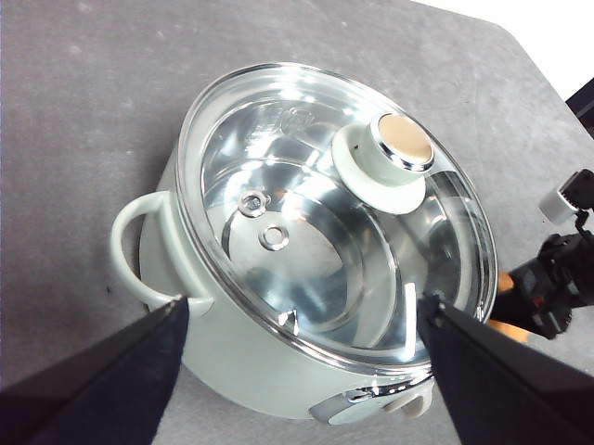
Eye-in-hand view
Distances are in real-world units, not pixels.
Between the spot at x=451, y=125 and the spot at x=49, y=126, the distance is 22.0 in.
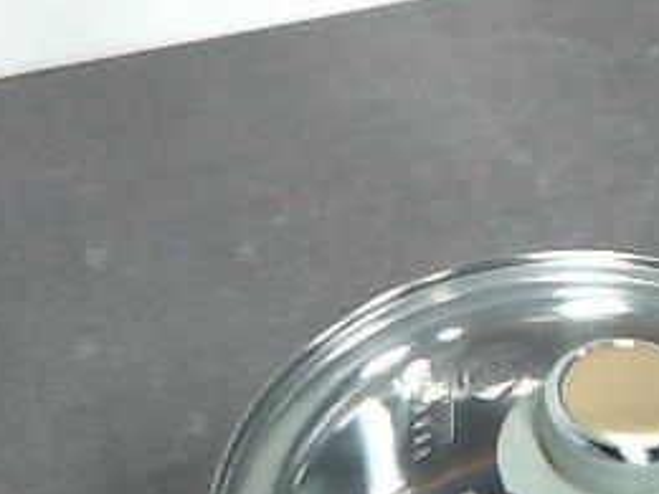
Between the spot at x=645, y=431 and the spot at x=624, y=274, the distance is 5.3 in.
